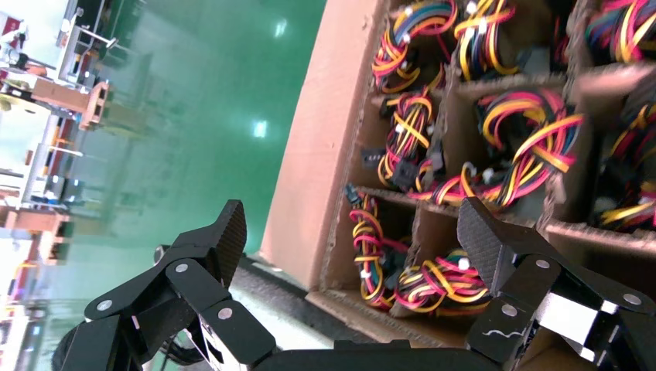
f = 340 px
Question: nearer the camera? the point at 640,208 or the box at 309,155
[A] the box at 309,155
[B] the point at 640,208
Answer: B

